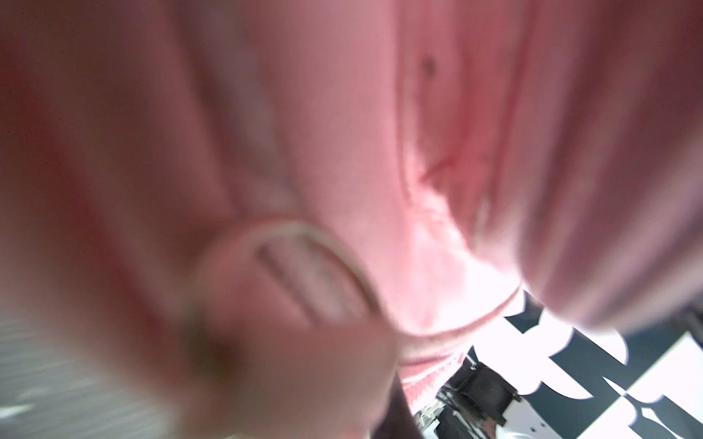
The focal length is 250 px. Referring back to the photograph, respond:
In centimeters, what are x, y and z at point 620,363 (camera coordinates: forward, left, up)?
(53.9, -58.1, -31.3)

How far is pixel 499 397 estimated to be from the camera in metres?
0.413

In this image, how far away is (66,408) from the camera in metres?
0.107

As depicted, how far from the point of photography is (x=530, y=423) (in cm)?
38.4

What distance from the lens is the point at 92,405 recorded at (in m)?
0.114

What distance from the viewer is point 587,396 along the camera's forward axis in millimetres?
569

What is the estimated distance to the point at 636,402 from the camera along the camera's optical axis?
521 mm

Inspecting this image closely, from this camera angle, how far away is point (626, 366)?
53.2 cm

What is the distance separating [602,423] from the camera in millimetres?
547

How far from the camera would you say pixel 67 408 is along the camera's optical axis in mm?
107
